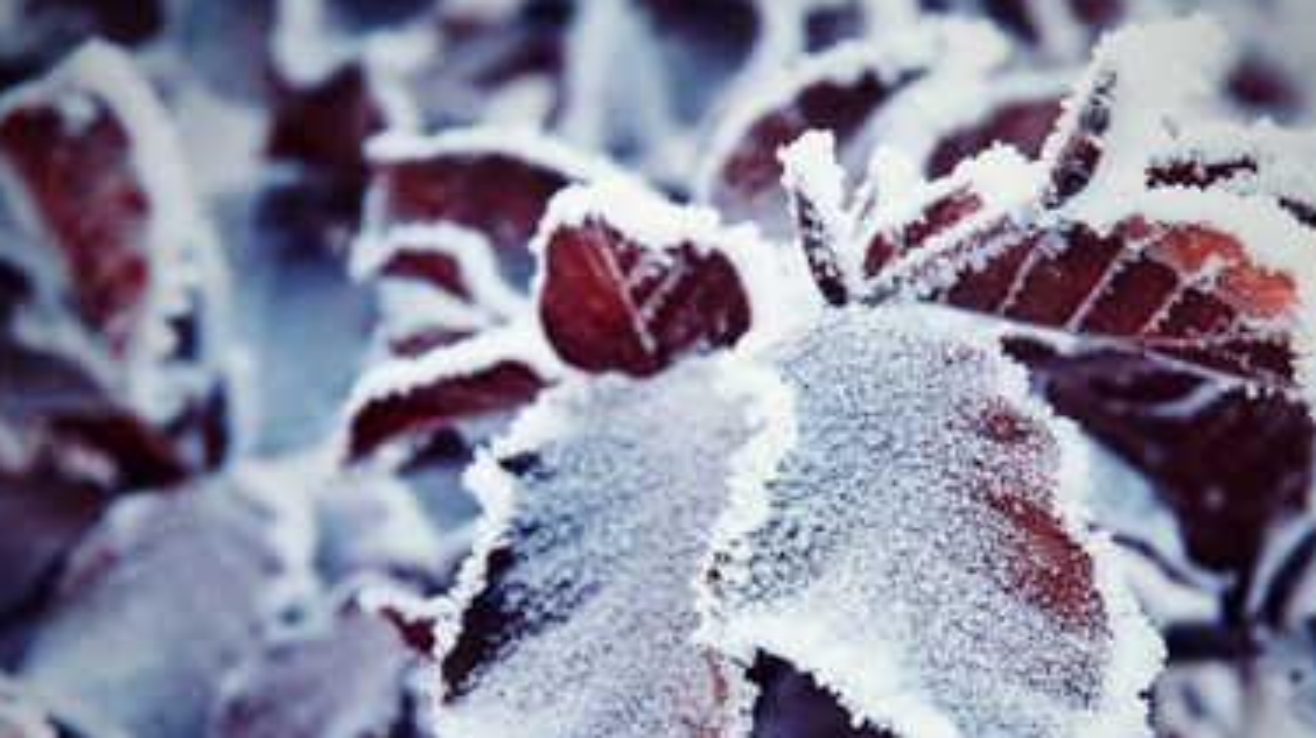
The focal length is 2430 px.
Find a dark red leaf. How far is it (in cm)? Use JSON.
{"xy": [638, 281], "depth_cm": 23.5}
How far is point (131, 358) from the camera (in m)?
0.29
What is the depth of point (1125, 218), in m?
0.21
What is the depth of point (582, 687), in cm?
21.7
